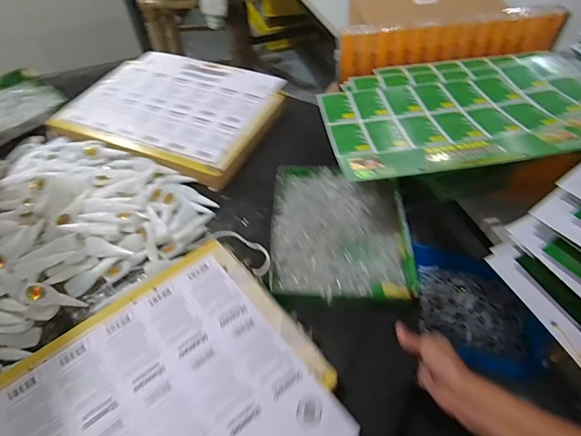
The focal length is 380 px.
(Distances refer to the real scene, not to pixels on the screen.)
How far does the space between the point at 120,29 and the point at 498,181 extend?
7.661 ft

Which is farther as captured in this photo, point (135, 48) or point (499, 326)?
point (135, 48)

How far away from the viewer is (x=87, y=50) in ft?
7.495

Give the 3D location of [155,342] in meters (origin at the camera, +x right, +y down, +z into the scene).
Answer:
(-0.173, 0.159, 0.490)

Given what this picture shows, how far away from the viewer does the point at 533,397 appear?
1.115m

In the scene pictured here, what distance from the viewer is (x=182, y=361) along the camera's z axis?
0.474m

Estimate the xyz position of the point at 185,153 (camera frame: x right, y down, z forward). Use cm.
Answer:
(-19.8, -12.3, 72.1)

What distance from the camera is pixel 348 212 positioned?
2.121ft

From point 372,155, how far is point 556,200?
0.255 metres

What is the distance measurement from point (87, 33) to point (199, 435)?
248.0cm

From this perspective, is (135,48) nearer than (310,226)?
No

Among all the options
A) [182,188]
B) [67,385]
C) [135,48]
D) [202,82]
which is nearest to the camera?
[67,385]

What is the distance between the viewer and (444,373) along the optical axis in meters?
0.457

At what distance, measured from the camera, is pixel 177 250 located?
617mm

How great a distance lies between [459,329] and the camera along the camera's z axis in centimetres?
129.3

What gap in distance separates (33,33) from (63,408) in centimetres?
246.5

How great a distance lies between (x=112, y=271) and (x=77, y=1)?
85.94 inches

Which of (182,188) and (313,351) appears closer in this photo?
(313,351)

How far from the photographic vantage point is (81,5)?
6.971 ft

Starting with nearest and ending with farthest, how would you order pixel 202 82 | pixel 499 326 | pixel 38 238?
pixel 38 238 → pixel 202 82 → pixel 499 326

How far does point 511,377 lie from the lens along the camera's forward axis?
1161mm

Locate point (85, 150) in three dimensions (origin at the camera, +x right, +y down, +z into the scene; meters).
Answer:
(-0.396, -0.130, 0.738)

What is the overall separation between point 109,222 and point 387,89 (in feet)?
1.891
